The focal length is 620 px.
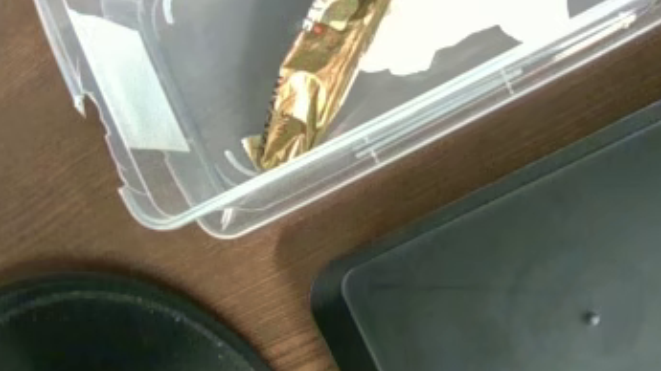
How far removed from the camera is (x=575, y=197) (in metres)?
0.34

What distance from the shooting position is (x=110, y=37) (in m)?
0.35

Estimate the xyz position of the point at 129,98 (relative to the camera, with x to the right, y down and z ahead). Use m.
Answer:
(-0.108, -0.046, 0.339)

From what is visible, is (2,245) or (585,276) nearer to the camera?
(585,276)

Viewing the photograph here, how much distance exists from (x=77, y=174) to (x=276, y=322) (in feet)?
0.57

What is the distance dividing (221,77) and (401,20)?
0.12 metres

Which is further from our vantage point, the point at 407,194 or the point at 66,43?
the point at 407,194

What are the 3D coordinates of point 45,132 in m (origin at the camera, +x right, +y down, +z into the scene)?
(-0.198, -0.036, 0.437)

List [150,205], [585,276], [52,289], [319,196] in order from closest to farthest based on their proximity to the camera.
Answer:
[150,205] → [585,276] → [319,196] → [52,289]

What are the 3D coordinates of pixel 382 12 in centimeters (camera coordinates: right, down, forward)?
(2.7, -8.8, 32.7)

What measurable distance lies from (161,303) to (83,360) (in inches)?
2.99

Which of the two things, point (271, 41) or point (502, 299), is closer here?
point (502, 299)

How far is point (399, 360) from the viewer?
0.37 meters

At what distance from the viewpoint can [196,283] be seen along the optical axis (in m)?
0.40

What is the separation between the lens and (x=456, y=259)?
1.181 ft

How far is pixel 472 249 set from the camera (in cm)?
35.8

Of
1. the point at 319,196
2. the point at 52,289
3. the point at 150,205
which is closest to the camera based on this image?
the point at 150,205

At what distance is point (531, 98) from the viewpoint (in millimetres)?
352

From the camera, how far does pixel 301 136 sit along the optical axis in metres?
0.36

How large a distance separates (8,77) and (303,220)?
0.785 ft

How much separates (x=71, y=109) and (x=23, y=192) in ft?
0.23

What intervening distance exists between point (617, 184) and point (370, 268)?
146 millimetres

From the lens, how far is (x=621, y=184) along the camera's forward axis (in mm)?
338
